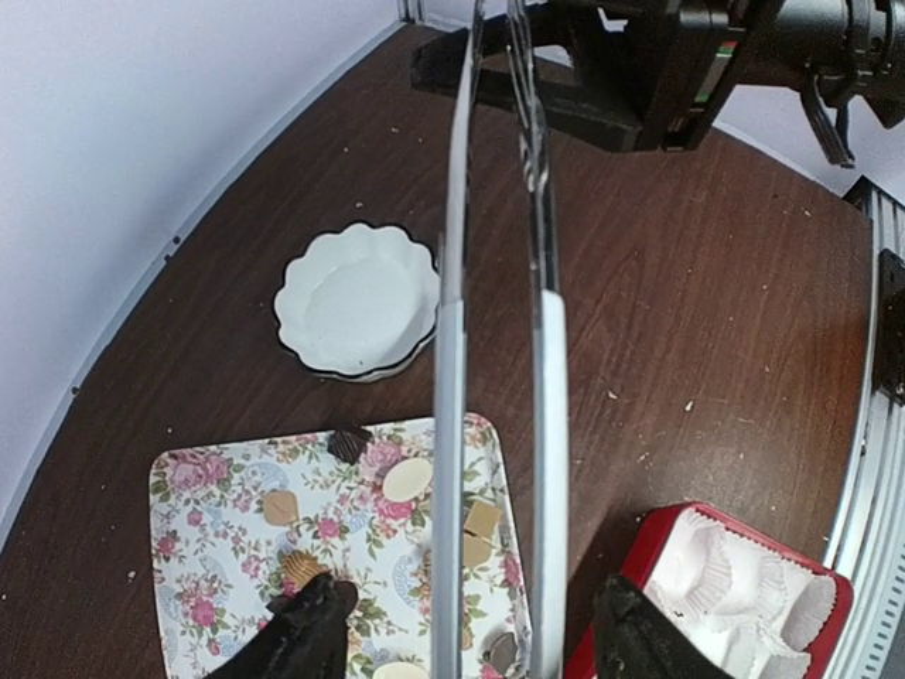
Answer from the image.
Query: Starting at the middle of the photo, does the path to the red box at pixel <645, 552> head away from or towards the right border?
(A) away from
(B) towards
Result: B
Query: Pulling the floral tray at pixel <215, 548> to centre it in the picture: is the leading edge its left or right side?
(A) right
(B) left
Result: A
